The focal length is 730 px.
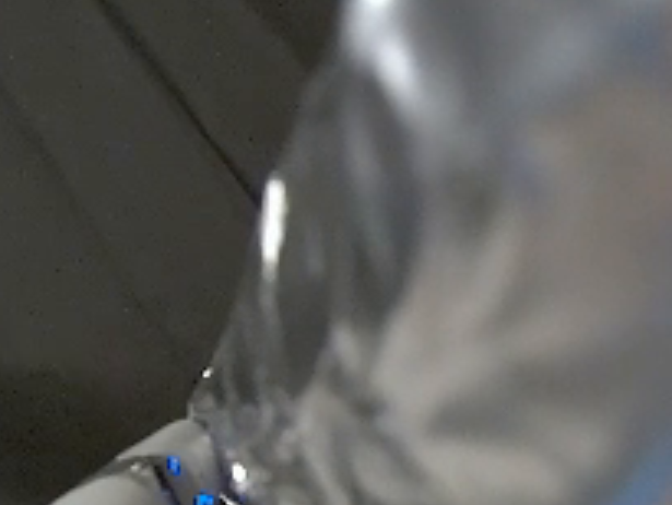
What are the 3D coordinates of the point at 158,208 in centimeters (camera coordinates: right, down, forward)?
(-11.9, -2.4, 56.6)

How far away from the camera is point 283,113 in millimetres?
558

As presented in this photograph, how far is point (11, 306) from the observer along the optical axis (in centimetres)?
57.5

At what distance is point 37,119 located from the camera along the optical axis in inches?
23.56

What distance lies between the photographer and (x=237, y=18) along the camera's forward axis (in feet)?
1.906

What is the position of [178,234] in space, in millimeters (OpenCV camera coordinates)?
(-105, -8, 559)

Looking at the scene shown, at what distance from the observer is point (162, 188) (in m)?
0.568

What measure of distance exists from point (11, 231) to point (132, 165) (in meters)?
0.096

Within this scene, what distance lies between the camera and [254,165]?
21.86 inches

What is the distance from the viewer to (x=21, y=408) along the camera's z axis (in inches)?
22.03

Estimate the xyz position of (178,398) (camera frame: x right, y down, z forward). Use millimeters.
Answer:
(-106, 97, 538)

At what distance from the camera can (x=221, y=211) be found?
555 mm

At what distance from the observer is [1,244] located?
58.5 centimetres

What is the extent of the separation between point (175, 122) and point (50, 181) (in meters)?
0.097
